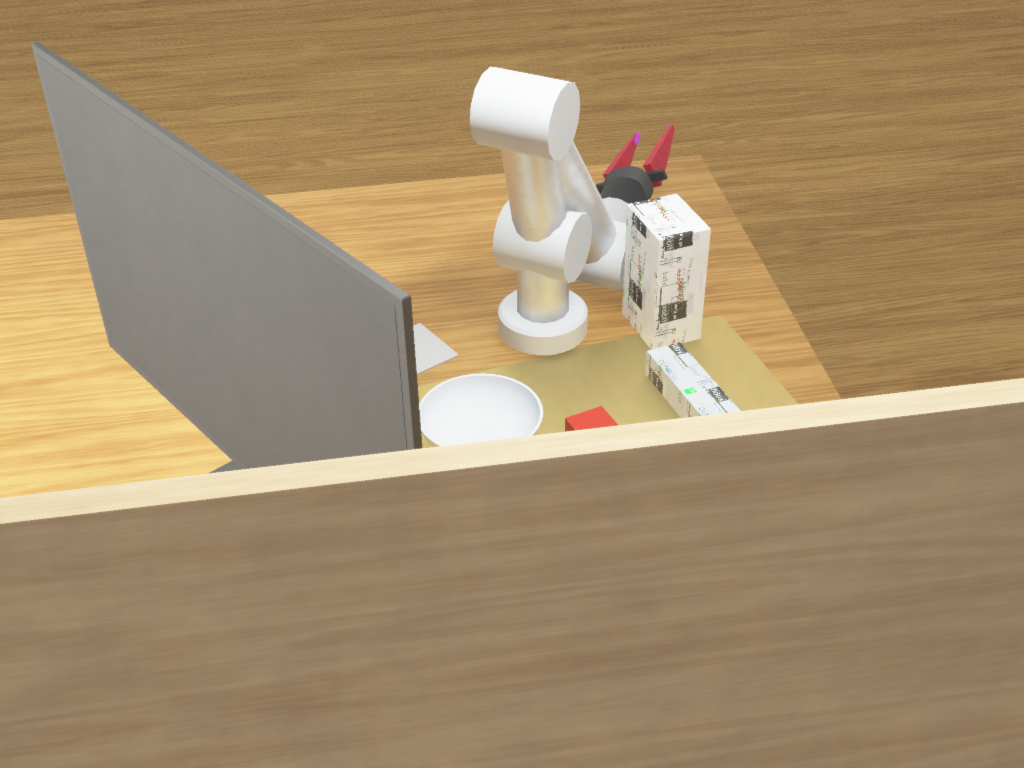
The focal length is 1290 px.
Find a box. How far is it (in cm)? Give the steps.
Location: (665, 270)
Opposite edges: (662, 346), (669, 195)
Size in pixels = √((669 - 662)² + (346 - 195)²) = 151 px
Actual size ≈ 18.1 cm
Depth = focal length · actual size / size in pixels = 1290 · 18.1 / 151 = 154.6 cm
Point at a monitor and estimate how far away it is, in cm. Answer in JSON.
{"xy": [230, 293], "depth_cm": 111.5}
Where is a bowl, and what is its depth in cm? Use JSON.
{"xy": [479, 410], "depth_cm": 147.4}
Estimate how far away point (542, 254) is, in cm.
148.4
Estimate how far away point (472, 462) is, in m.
0.694
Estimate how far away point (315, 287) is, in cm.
98.1
